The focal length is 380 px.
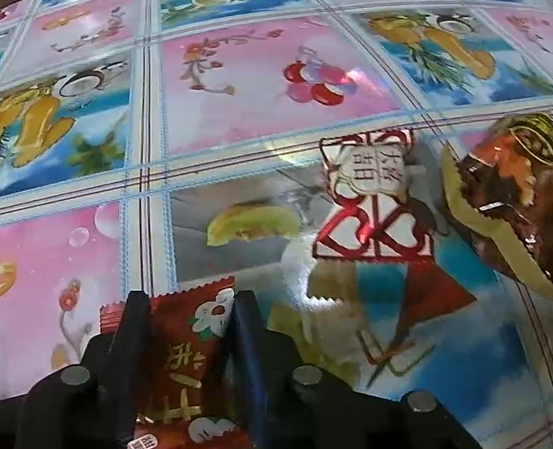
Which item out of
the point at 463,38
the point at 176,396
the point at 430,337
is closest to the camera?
the point at 176,396

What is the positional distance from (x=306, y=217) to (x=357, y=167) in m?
0.030

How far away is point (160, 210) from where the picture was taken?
0.160 meters

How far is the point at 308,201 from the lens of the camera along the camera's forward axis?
0.526 ft

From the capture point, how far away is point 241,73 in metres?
0.219

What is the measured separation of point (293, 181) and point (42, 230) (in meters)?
0.118

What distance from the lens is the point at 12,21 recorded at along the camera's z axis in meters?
0.320

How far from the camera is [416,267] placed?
14.2cm

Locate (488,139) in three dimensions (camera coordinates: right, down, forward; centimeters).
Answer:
(9.0, -3.3, 13.9)

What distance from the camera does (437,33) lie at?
248 mm

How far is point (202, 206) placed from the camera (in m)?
0.161

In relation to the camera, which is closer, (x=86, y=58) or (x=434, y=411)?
(x=434, y=411)

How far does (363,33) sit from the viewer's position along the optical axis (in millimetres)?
246

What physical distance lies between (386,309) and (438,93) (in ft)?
0.450

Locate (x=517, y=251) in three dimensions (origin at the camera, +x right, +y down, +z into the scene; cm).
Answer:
(8.8, 1.1, 11.9)

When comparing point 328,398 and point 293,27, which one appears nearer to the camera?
point 328,398

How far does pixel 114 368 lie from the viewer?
78 millimetres

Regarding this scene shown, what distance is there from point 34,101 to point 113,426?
24.3 centimetres

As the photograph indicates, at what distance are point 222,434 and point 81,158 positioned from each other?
156 mm

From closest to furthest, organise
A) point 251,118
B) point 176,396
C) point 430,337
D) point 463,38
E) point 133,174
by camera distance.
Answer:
1. point 176,396
2. point 430,337
3. point 133,174
4. point 251,118
5. point 463,38

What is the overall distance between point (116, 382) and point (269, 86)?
178mm

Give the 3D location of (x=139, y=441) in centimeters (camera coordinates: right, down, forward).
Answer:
(-3.6, 6.4, 9.3)

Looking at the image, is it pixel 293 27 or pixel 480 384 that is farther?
pixel 293 27
